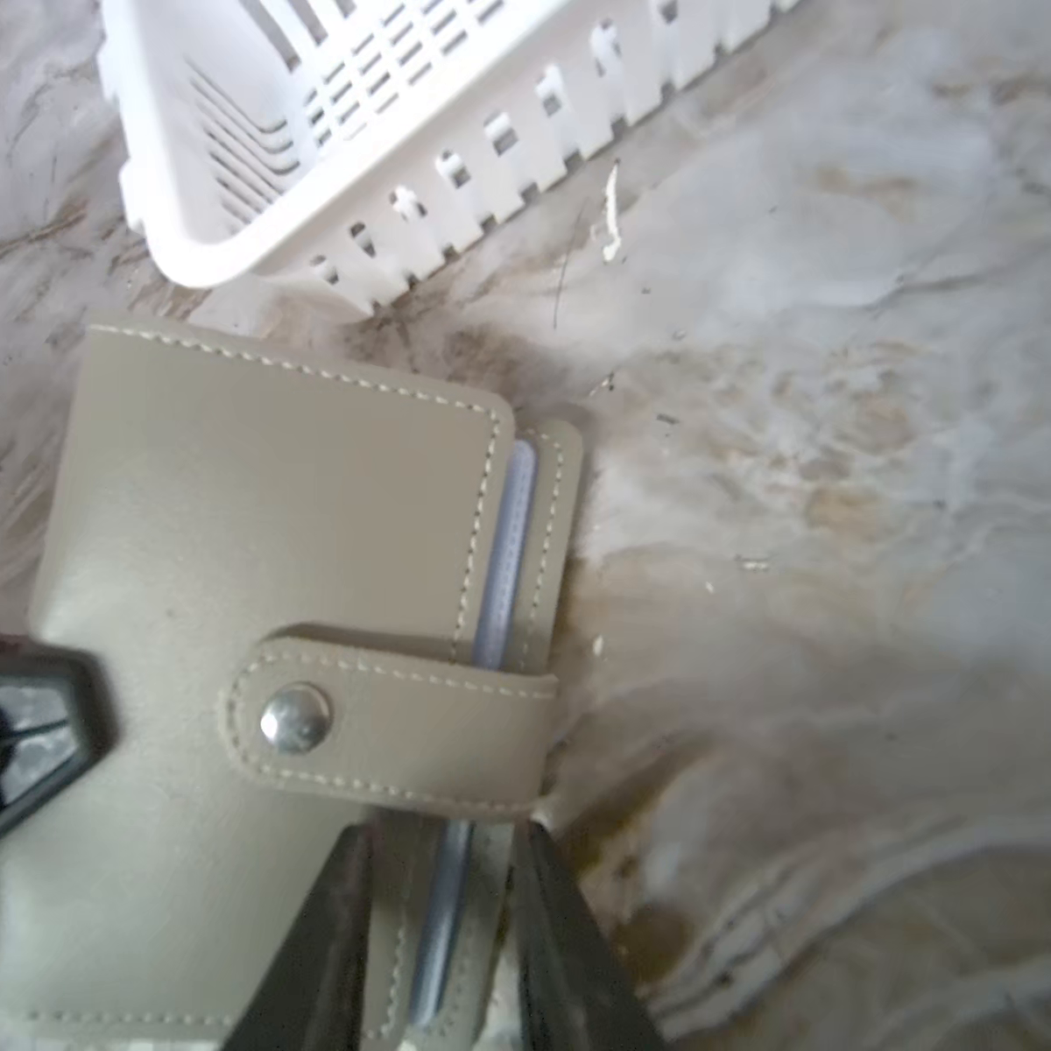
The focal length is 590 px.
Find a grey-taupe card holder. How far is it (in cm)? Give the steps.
Location: (271, 534)
Endpoints: (108, 680), (546, 752)
Apparent size = √((546 - 108)² + (752 - 680)²) = 444 px
Actual size ≈ 6.8 cm
Distance from the camera = focal length × actual size / apparent size = 590 × 6.8 / 444 = 9.0 cm
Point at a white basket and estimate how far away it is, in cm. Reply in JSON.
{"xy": [259, 169], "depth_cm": 14.4}
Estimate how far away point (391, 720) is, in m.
0.087
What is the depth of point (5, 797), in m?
0.086
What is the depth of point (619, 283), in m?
0.111
